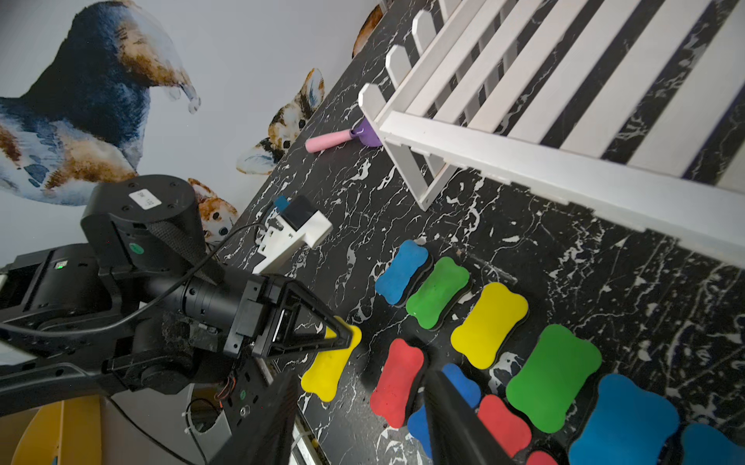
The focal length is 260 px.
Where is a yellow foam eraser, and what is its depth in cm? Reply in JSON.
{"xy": [500, 309], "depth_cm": 23.5}
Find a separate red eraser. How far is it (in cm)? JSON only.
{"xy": [391, 399], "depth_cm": 25.4}
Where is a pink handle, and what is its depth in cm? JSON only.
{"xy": [327, 141], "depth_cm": 49.1}
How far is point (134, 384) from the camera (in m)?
0.29
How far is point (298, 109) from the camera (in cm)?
64.6
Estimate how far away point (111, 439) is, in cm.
49.4
